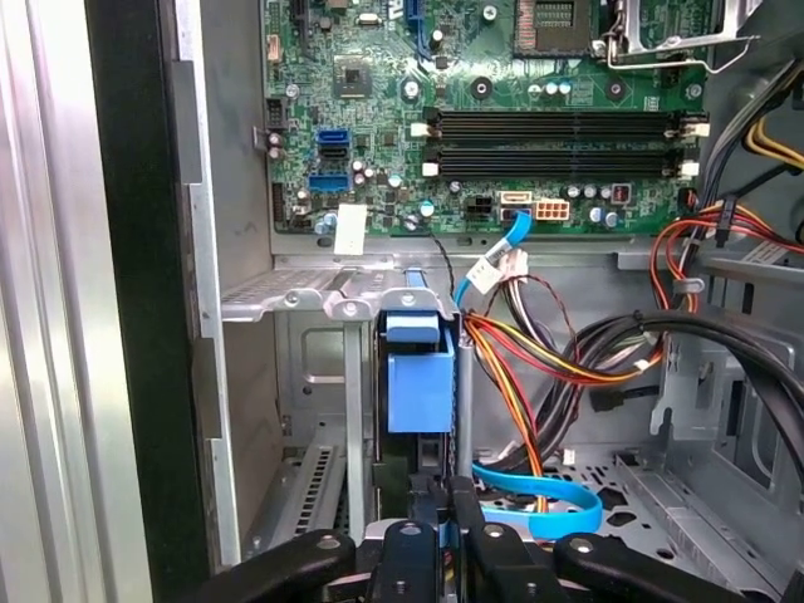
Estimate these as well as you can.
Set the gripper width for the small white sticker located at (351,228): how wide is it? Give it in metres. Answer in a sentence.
A gripper closing on the small white sticker located at (351,228) needs an opening of about 0.015 m.
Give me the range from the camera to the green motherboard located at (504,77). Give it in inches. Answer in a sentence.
The estimated depth of the green motherboard located at (504,77) from the camera is 10.7 in.
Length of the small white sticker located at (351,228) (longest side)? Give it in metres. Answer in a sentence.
Based on the photo, the length of the small white sticker located at (351,228) is estimated at 0.024 m.
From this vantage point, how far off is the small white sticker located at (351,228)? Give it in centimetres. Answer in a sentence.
The depth of the small white sticker located at (351,228) is 22.8 cm.
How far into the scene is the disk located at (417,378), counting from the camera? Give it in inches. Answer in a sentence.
The depth of the disk located at (417,378) is 6.2 in.
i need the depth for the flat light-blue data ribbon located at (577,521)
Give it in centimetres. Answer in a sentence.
Looking through the camera, the flat light-blue data ribbon located at (577,521) is about 16.3 cm away.
